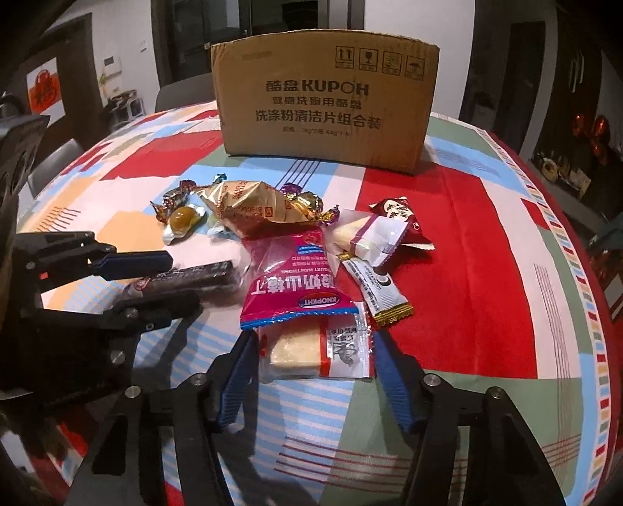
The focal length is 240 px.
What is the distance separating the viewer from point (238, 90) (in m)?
0.20

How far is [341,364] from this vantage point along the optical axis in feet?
0.37

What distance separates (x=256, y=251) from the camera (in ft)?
0.48

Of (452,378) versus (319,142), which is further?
(319,142)

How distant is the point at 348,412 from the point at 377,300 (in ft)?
0.21

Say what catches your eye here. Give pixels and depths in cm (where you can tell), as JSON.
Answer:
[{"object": "coffee stick", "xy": [378, 292], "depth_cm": 13.4}, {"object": "red-brown packet", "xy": [405, 222], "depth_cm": 15.4}, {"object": "clear-wrapped pale cake", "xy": [315, 350]}, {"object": "white-wrapped cake", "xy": [370, 234], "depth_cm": 15.2}, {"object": "pink hawthorn packet", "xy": [296, 280], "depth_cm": 12.2}]

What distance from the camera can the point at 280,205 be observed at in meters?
0.15

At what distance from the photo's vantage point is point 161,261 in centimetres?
13.9

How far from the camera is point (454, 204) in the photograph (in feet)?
0.69

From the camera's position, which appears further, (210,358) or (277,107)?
(277,107)

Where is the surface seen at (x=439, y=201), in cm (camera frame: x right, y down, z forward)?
(12.5, -6.7, 21.1)

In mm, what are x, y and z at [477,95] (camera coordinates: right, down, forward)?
(2204, -2347, 2037)

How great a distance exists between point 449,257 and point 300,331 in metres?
0.12

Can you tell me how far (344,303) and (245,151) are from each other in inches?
9.40

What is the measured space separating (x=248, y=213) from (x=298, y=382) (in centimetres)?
10.3

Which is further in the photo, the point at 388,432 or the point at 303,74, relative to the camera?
the point at 303,74

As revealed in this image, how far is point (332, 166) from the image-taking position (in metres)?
0.25

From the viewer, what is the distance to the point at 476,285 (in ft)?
0.48
